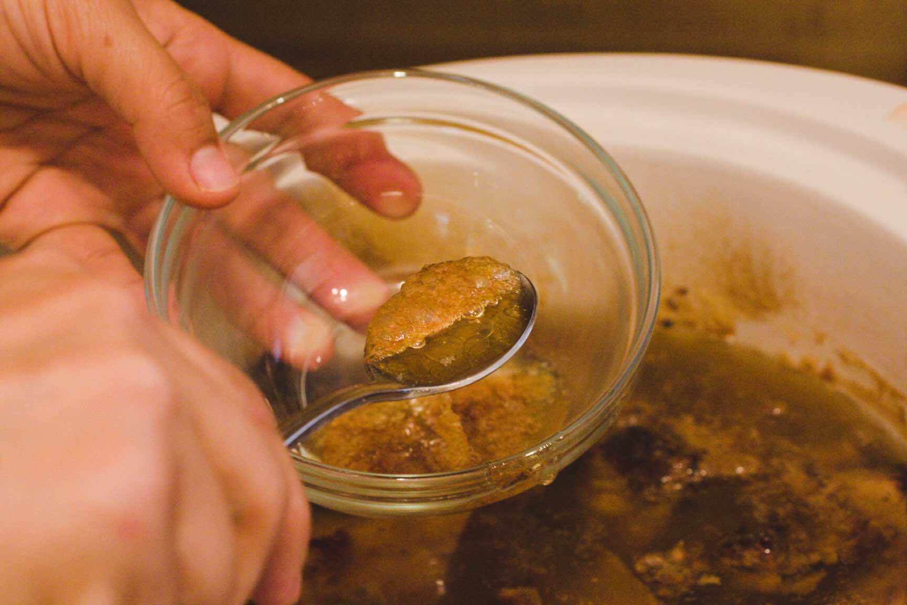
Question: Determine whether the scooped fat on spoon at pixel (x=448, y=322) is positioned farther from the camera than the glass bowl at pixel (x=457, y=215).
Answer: Nope.

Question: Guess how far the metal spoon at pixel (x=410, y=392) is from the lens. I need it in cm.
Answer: 23.8

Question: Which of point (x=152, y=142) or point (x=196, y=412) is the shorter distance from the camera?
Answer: point (x=196, y=412)

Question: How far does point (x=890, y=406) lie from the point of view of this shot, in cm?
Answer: 27.6

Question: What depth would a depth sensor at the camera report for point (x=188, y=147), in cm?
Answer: 24.8

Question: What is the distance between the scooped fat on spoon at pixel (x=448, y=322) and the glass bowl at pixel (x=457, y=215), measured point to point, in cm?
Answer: 6.0

